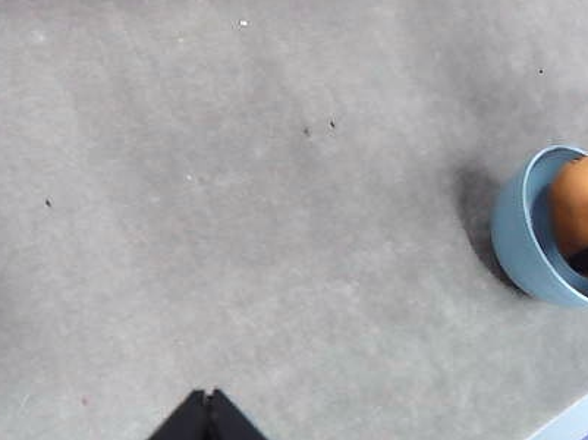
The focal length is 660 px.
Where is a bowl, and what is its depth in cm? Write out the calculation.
Position in the image: (533, 261)
Edges: (526, 165), (578, 305)
Size in pixels = sqrt((578 - 526)^2 + (305 - 165)^2) = 149 px
Real size: about 10.0 cm
Depth = focal length * real size / size in pixels = 660 * 10.0 / 149 = 44.3 cm
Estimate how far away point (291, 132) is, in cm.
45.5
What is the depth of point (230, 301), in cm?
39.9
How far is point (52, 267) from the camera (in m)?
0.361
